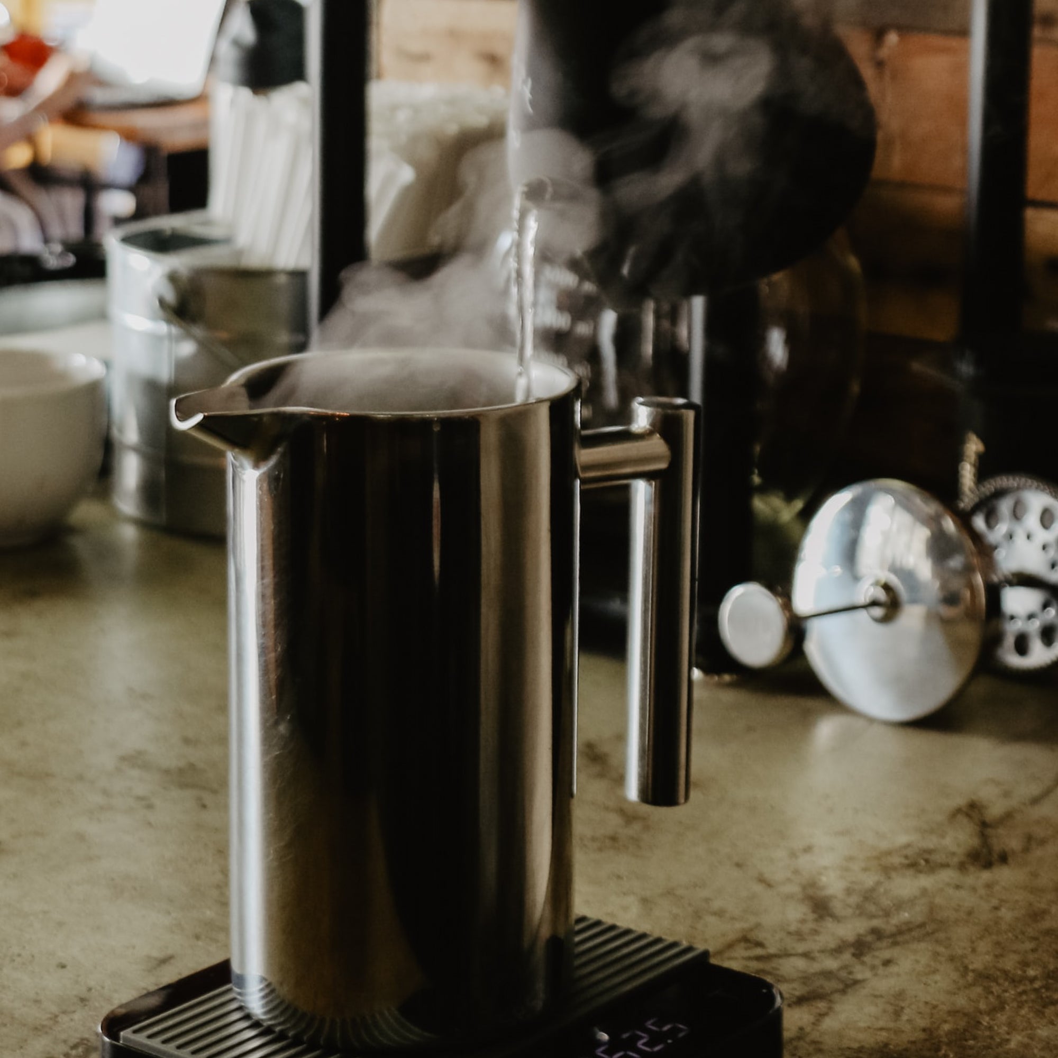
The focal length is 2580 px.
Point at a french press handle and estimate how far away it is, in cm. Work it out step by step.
Position in the image: (657, 584)
Edges: (650, 397), (663, 803)
Apparent size = sqrt((663 - 650)^2 + (803 - 397)^2) = 406 px
Physical size: about 11.7 cm
Depth = focal length * physical size / apparent size = 2580 * 11.7 / 406 = 74.3 cm
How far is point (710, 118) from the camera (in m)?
0.96
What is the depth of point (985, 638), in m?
1.02
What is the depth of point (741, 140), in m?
0.97
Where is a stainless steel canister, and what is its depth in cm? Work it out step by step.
Position in the image: (427, 679)
Edges: (390, 1044), (459, 351)
Apparent size = sqrt((459 - 390)^2 + (1044 - 351)^2) = 696 px
Physical size: about 19.1 cm
Depth = focal length * physical size / apparent size = 2580 * 19.1 / 696 = 70.8 cm
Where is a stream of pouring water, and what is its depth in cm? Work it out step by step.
Position in the image: (523, 286)
Edges: (523, 401), (526, 183)
Apparent size = sqrt((526 - 523)^2 + (401 - 183)^2) = 218 px
Physical size: about 6.9 cm
Depth = focal length * physical size / apparent size = 2580 * 6.9 / 218 = 81.7 cm
